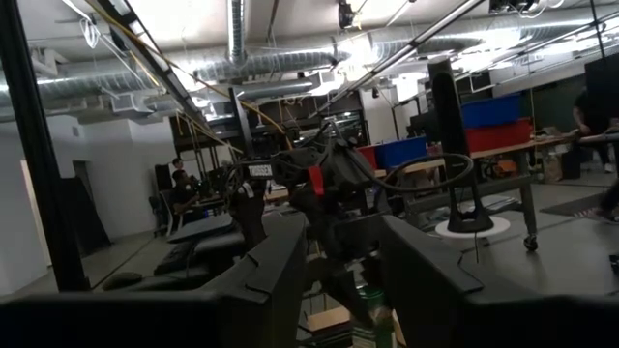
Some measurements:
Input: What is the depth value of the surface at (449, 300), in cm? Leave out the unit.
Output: 6.2
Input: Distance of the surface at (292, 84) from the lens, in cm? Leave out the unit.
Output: 524.3
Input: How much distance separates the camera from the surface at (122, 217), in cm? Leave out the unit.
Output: 528.1
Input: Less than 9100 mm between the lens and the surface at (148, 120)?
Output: yes
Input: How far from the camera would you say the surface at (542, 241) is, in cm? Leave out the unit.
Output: 319.8
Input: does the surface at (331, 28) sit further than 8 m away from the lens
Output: no
